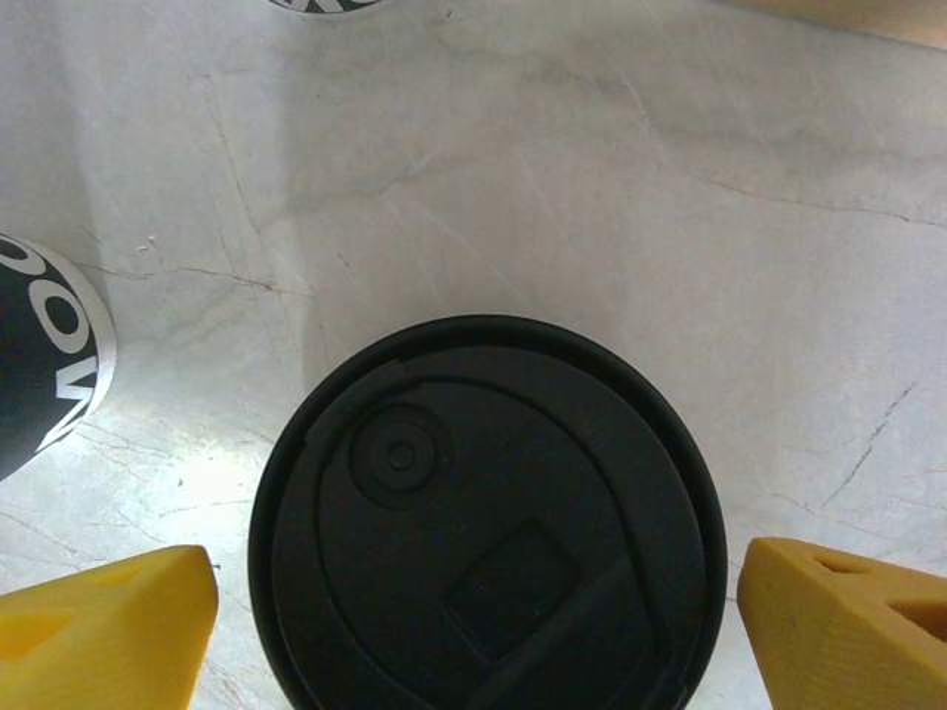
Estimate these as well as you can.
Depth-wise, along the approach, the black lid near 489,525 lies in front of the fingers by 7 mm.
